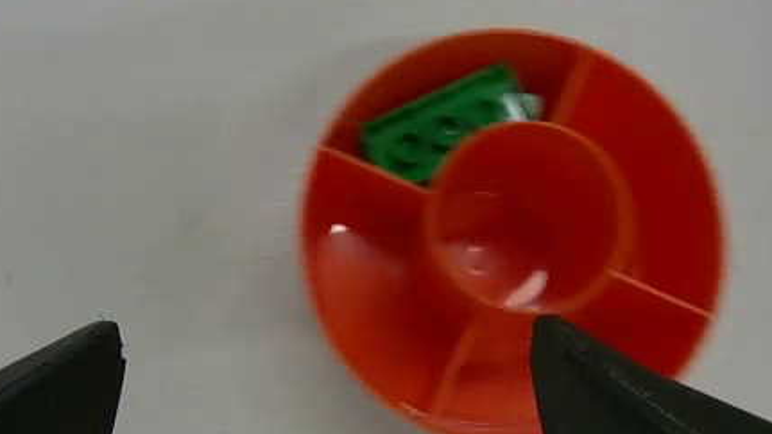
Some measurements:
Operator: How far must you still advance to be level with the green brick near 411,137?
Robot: About 0.134 metres.
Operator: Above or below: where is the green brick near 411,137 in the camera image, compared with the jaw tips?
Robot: Above.
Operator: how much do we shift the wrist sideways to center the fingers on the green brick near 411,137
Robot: 0.031 metres right.
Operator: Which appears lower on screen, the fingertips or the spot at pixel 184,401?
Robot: The spot at pixel 184,401.
